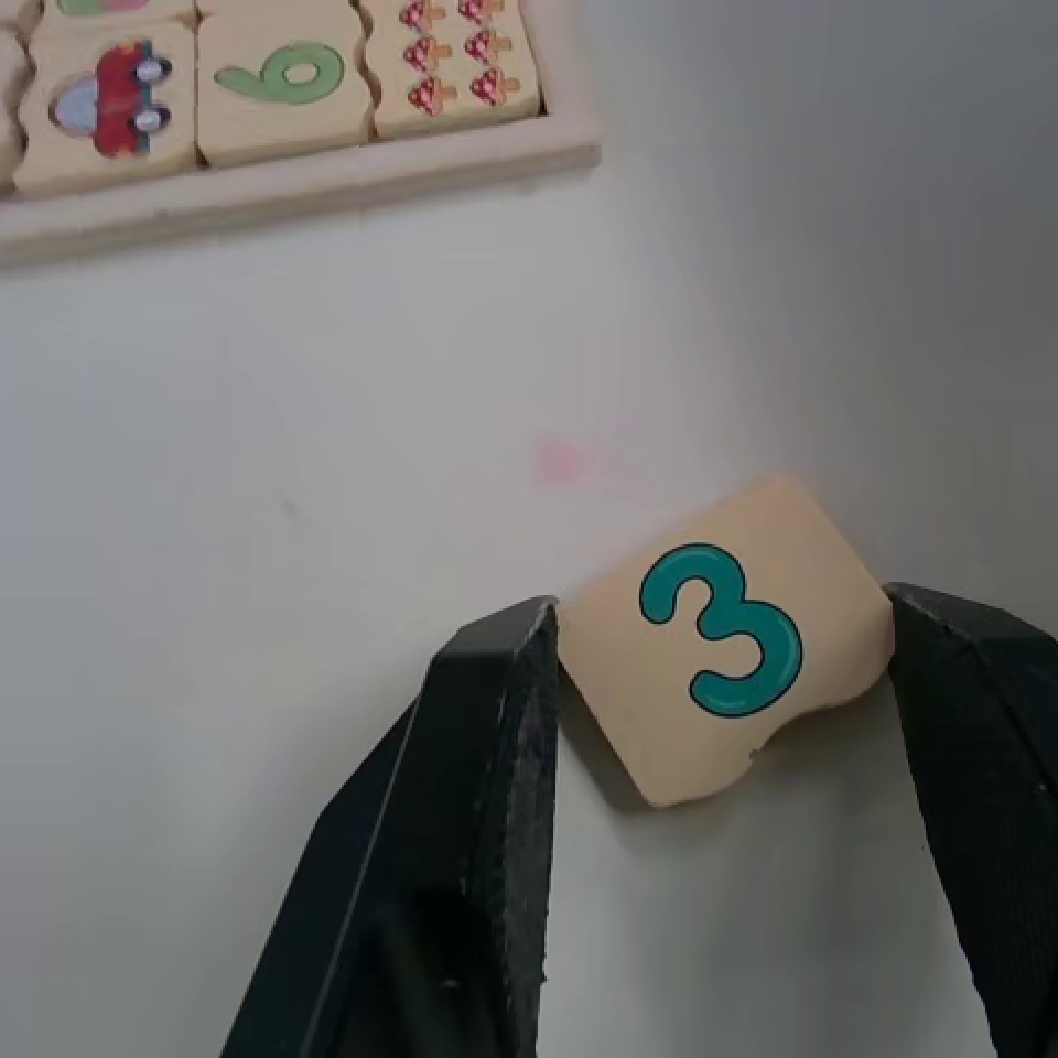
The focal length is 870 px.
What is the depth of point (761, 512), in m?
0.109
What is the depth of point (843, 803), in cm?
9.4
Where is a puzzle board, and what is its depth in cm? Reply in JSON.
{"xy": [100, 122], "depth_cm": 13.7}
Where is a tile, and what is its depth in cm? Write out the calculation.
Location: (741, 627)
Edge pixels: (599, 723), (857, 558)
Size in pixels = sqrt((857 - 599)^2 + (723 - 558)^2) = 306 px
Actual size ≈ 3.7 cm
Depth = focal length * actual size / size in pixels = 870 * 3.7 / 306 = 10.5 cm
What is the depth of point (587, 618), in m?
0.103
